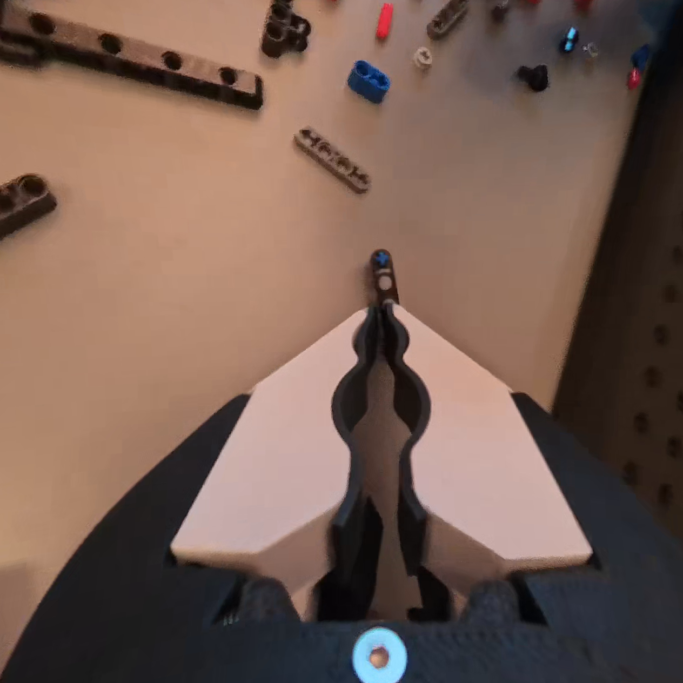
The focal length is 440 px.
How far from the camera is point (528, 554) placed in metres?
0.060

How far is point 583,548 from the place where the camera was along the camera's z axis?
0.060m

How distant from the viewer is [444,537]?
6.5 cm

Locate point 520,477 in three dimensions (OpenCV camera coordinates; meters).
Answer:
(0.032, 0.024, 0.072)

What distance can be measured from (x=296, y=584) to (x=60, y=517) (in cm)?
8.2

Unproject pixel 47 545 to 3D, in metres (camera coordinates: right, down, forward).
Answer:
(-0.073, 0.052, 0.117)

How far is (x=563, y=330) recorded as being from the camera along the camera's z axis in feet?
0.620

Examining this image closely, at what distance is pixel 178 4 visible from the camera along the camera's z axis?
154 mm

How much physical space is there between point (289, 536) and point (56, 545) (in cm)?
8.6

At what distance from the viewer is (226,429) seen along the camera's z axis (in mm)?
88

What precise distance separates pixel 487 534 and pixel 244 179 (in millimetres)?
132

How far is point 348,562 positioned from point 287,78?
0.528 feet

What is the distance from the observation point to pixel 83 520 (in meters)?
0.120

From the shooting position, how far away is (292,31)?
0.158 m

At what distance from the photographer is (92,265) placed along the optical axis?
13.2 cm

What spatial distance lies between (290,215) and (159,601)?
123 millimetres

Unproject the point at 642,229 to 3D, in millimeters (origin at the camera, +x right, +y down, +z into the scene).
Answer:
(144, -53, 195)
